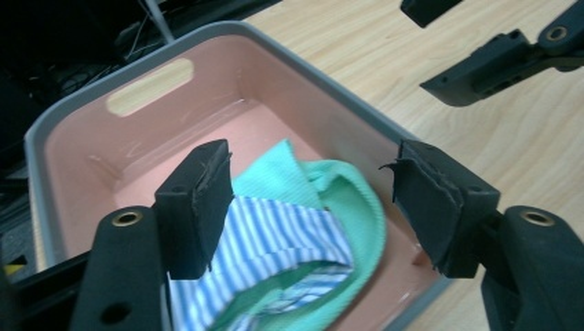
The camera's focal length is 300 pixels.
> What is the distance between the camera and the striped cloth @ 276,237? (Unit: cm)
20.8
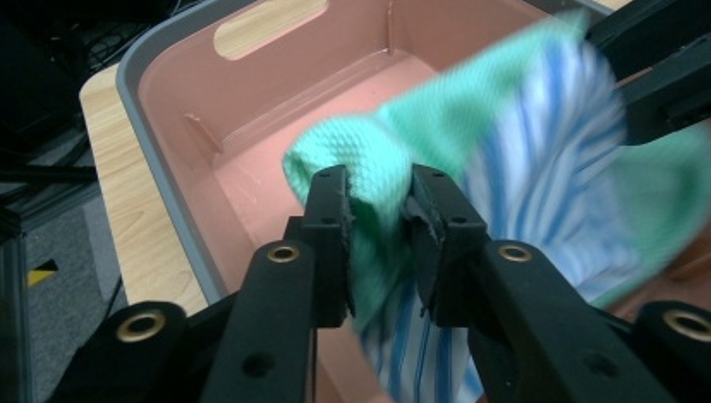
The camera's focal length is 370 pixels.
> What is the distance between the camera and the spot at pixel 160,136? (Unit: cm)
18.1
